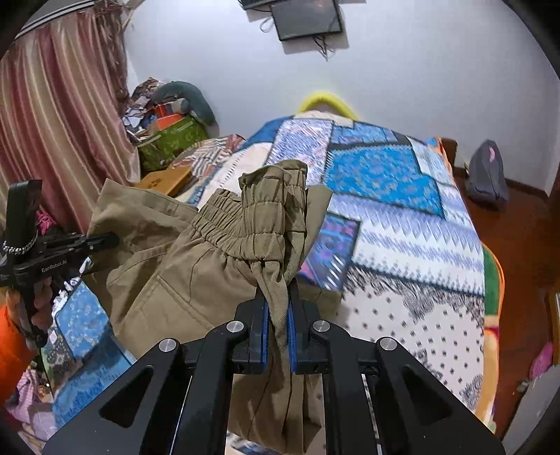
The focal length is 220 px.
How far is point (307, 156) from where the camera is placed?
1.749ft

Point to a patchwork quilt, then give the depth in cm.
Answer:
(385, 181), 35.5 cm

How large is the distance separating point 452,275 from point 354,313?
156 mm

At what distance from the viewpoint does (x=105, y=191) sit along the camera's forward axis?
0.213 m

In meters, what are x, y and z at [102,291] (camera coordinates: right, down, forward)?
(-0.216, 0.075, 0.202)

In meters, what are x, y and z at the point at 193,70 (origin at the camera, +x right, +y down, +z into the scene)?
(-0.640, -1.294, 1.282)

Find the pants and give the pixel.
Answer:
[196,266]

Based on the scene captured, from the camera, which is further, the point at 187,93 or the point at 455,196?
the point at 187,93

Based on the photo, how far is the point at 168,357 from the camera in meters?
0.058

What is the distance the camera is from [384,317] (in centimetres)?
22.5

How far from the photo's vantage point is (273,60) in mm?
1099

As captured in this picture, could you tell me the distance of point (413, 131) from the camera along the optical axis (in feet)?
3.603

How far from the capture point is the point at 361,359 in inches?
2.43

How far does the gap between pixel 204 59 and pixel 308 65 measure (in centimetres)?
80.1

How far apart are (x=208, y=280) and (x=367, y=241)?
0.224 metres

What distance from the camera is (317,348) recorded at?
0.069 metres

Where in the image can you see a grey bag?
(488, 174)

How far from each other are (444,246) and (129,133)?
204.8 centimetres

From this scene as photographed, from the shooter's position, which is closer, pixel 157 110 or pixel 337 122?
pixel 337 122

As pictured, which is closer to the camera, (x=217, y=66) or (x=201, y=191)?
(x=201, y=191)
